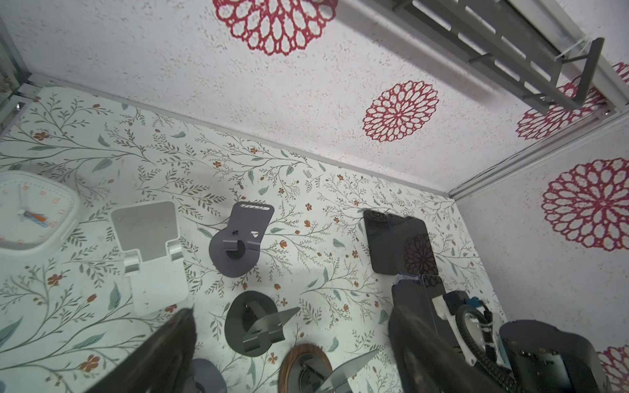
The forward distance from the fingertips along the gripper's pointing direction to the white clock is 17.4cm.
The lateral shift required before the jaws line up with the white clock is 32.0cm left.
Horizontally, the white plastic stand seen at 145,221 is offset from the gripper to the left.
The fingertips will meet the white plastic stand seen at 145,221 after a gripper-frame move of 17.4cm left, 5.0cm down and 14.7cm forward.
